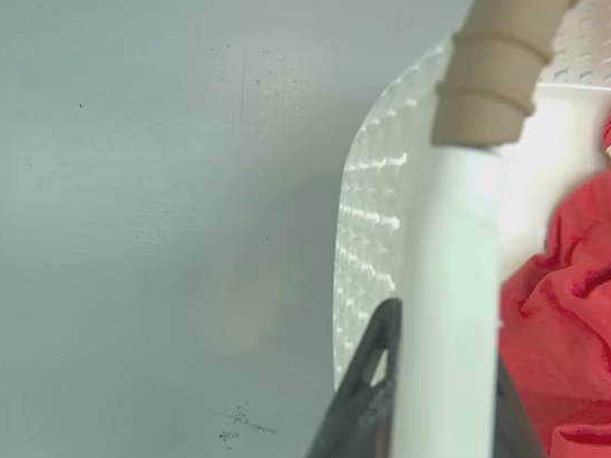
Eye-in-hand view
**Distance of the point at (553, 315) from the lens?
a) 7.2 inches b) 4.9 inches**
a) 7.2 inches

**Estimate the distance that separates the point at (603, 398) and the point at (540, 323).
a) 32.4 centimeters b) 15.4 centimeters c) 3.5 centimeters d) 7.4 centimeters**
c) 3.5 centimeters

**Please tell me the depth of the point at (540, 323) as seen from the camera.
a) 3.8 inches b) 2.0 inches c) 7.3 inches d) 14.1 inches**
c) 7.3 inches

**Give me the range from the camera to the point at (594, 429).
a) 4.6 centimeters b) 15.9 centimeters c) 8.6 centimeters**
b) 15.9 centimeters

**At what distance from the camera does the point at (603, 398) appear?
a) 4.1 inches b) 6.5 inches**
b) 6.5 inches

